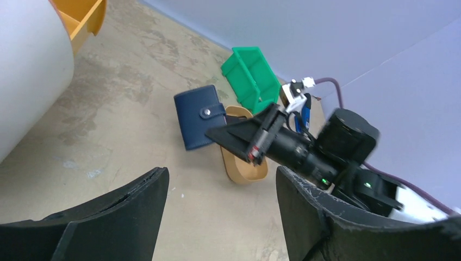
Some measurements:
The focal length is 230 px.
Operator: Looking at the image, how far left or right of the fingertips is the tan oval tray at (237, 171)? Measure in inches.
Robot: right by 0.6 inches
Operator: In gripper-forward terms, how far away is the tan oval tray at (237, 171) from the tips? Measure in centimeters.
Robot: 19.5 centimeters
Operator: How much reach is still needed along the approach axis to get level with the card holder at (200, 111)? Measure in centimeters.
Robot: 21.0 centimeters
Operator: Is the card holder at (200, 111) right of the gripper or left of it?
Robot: left
